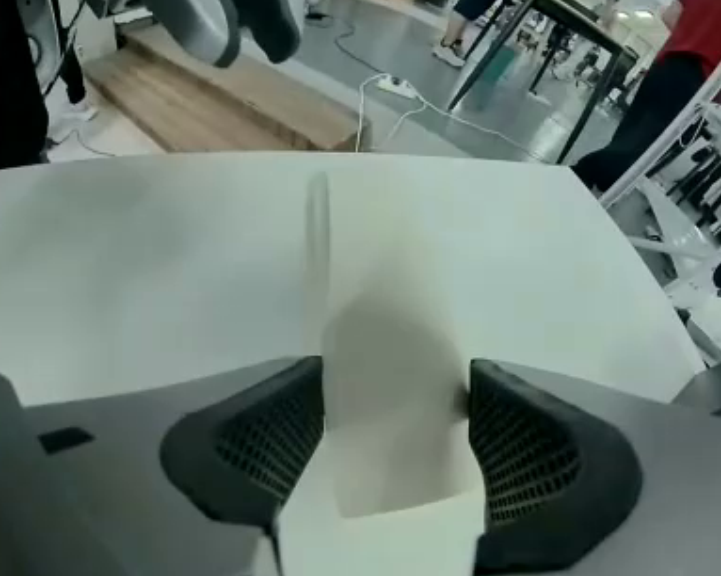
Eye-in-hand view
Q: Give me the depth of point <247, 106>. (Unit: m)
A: The depth is 1.015m.
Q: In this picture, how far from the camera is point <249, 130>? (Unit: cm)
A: The camera is 104.4cm from point <249, 130>.
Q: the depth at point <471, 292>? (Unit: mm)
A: About 180mm.
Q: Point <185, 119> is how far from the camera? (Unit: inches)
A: 38.8in from the camera.
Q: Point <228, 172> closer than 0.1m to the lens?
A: no
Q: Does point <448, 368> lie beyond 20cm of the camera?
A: no
